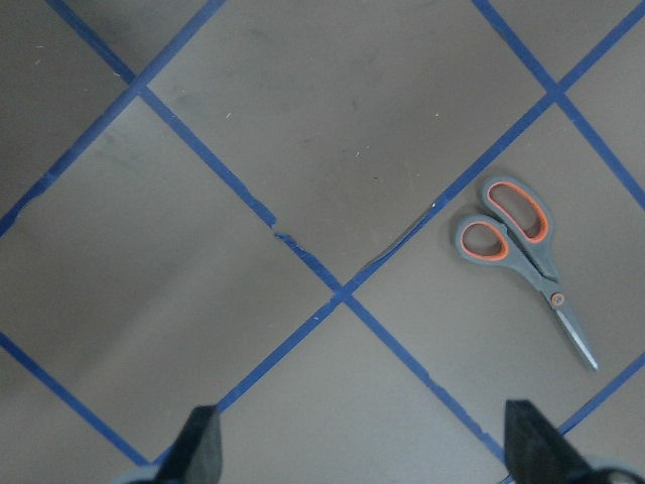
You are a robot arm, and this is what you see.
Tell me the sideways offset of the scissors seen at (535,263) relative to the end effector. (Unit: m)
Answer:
Close to 0.164 m right.
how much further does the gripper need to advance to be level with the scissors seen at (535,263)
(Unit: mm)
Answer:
240 mm along the approach axis.
